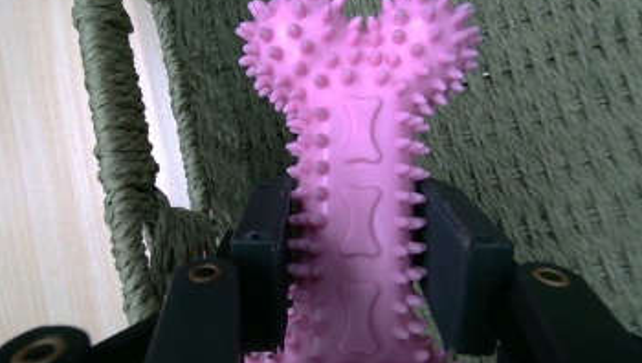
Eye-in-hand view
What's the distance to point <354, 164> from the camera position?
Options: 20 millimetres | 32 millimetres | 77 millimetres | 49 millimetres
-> 77 millimetres
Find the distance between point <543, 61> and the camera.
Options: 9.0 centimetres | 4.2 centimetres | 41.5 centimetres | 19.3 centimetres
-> 19.3 centimetres
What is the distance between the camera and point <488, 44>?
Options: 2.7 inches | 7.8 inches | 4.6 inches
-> 7.8 inches
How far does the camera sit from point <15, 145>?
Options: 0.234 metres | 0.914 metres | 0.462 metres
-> 0.234 metres
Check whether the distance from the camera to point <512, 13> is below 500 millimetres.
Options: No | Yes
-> Yes
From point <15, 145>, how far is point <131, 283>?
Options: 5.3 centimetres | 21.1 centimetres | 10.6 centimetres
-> 21.1 centimetres
